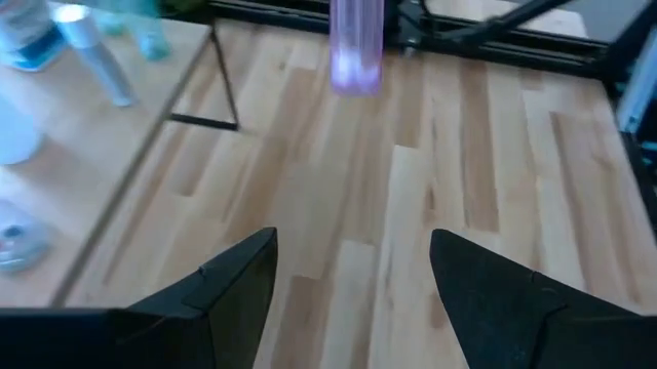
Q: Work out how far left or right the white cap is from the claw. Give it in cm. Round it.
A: 17 to the left
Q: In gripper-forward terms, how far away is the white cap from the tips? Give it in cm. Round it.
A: 13
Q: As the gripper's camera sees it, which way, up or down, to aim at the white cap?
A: up
